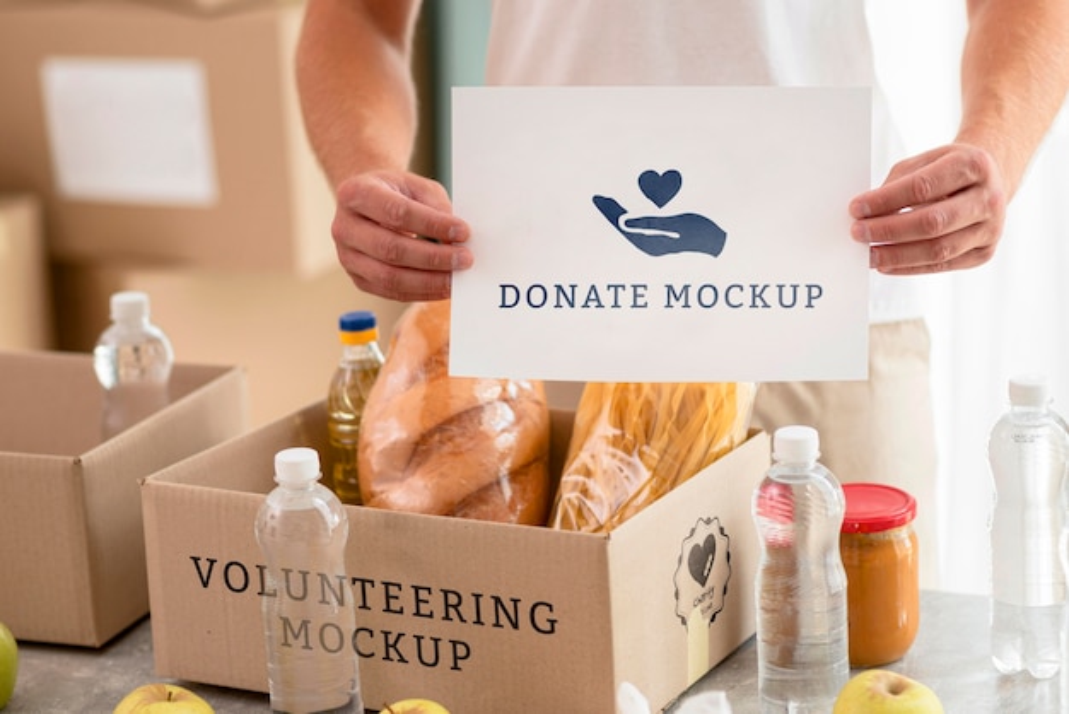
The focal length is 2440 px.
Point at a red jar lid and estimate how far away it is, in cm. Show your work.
Pixel: (876, 508)
Edge pixels: (847, 509), (916, 506)
Size in the image = √((916 - 847)² + (509 - 506)²) = 69 px
Actual size ≈ 4.9 cm
Distance = focal length × actual size / size in the image = 2440 × 4.9 / 69 = 173.3 cm
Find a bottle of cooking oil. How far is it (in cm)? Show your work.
Pixel: (350, 398)
Edge pixels: (342, 501), (361, 311)
Size in the image = √((361 - 342)² + (501 - 311)²) = 191 px
Actual size ≈ 15.1 cm
Distance = focal length × actual size / size in the image = 2440 × 15.1 / 191 = 192.9 cm
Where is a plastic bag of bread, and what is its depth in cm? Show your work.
Pixel: (451, 433)
Edge pixels: (386, 352), (540, 525)
Size in the image = √((540 - 386)² + (525 - 352)²) = 232 px
Actual size ≈ 17.2 cm
Distance = focal length × actual size / size in the image = 2440 × 17.2 / 232 = 180.9 cm
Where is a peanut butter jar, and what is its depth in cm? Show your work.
Pixel: (880, 573)
Edge pixels: (878, 484), (883, 663)
Size in the image = √((883 - 878)² + (663 - 484)²) = 179 px
Actual size ≈ 12.9 cm
Distance = focal length × actual size / size in the image = 2440 × 12.9 / 179 = 175.8 cm
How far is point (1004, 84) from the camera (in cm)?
187.0
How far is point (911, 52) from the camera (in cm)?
264.3
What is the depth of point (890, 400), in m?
2.093
